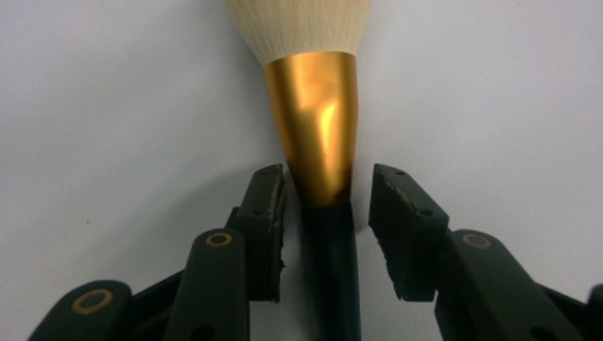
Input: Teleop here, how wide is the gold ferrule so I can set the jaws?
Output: The gold ferrule: about 2.1 centimeters.
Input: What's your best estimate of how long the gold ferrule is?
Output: It's about 4.0 centimeters long.
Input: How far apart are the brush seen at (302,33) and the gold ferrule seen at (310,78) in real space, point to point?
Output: Approximately 1.1 centimeters.
